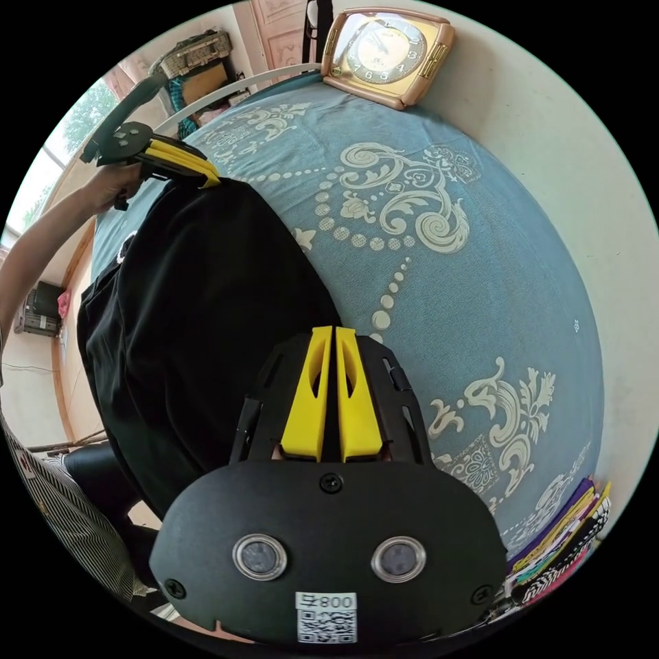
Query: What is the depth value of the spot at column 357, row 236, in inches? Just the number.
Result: 7.6
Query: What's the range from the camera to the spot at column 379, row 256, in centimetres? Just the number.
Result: 18.9
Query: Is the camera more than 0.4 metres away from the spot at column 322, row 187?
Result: no
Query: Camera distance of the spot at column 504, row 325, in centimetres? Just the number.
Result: 17.2
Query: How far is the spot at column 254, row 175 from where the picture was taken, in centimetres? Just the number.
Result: 21.2
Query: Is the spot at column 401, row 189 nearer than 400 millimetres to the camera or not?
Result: yes
